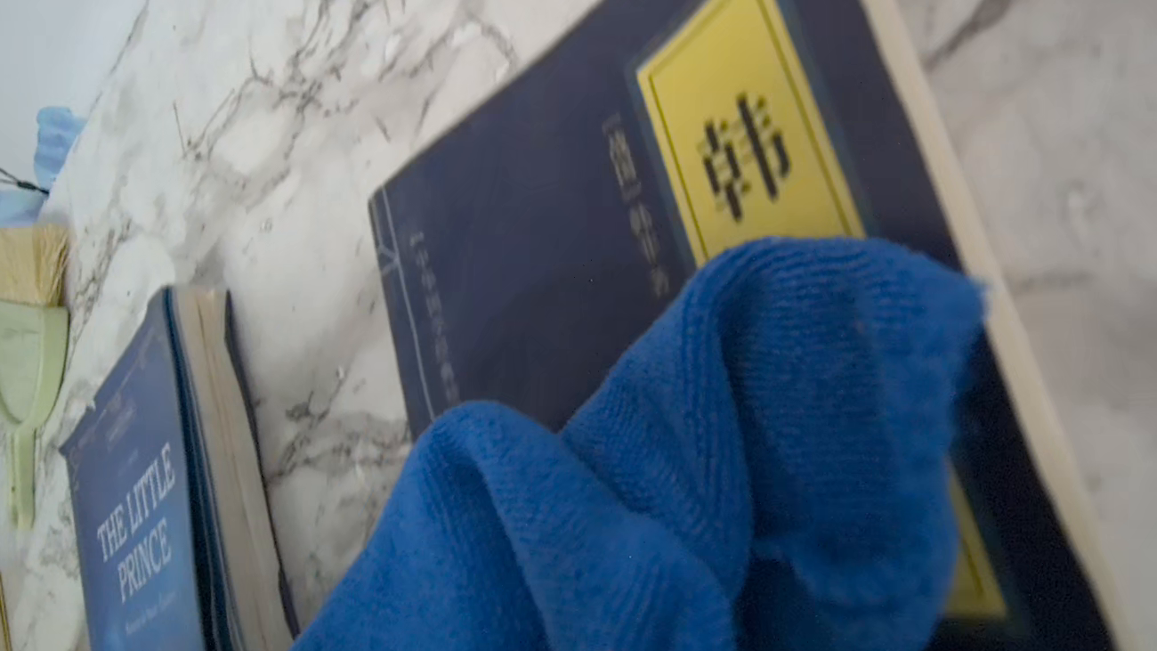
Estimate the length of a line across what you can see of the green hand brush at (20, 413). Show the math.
True span ≈ 16.2 cm
Edges: (17, 526), (25, 228)
Span in the image = √((25 − 17)² + (526 − 228)²) = 298 px
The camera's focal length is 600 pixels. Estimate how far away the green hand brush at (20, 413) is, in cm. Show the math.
Distance from the camera = focal length × true span / span in the image = 600 × 16.2 / 298 = 32.6 cm
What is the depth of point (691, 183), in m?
0.100
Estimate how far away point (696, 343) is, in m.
0.084
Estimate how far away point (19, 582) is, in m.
0.352
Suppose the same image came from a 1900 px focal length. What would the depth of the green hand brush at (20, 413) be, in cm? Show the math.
Distance from the camera = focal length × true span / span in the image = 1900 × 16.2 / 298 = 103.3 cm
